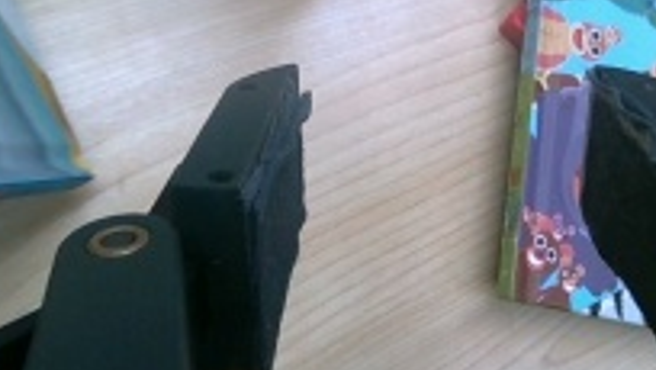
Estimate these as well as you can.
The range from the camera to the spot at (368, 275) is 24 centimetres.
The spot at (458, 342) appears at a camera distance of 25 centimetres.
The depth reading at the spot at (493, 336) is 25 centimetres.
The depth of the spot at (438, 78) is 26 centimetres.
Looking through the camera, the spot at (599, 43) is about 26 centimetres away.
